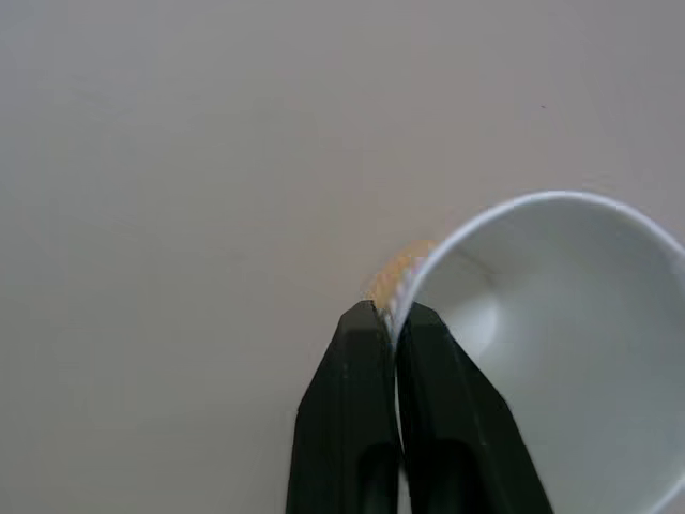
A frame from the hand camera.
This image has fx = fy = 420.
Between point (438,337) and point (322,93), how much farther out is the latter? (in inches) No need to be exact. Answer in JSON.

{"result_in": 3}

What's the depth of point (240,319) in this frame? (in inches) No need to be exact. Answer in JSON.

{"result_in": 6}

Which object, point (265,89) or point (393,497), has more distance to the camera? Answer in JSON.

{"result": "point (265,89)"}

